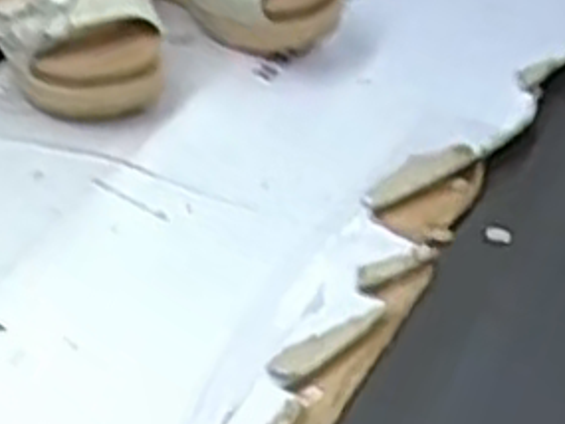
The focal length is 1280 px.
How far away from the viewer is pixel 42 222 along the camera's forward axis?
2.290 ft

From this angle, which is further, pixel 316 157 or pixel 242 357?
pixel 316 157

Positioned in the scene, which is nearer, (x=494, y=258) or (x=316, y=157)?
(x=494, y=258)

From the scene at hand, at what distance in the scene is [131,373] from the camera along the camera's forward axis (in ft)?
2.06

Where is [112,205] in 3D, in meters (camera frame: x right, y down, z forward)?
(-0.096, -0.004, 0.717)

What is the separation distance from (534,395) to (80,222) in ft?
0.83

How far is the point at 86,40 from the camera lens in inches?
30.38

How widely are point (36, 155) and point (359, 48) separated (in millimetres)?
243

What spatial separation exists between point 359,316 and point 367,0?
35.9 cm

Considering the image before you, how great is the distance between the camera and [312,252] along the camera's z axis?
0.70m

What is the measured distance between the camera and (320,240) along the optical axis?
701mm

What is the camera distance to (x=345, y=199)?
71.9 cm

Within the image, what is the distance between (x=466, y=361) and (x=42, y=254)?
225mm

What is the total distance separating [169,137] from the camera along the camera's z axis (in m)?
0.77

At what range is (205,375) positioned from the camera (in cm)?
63.0

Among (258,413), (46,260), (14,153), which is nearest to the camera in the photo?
(258,413)

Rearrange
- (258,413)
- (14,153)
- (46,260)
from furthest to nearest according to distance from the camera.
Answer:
(14,153), (46,260), (258,413)

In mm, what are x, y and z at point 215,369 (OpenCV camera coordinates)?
(-33, 77, 632)

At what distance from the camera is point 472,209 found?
0.71 m

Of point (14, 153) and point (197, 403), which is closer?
point (197, 403)

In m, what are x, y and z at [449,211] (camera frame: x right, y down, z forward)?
(0.091, -0.001, 0.716)

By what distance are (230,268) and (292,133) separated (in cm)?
13.3

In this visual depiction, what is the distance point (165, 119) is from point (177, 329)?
177mm
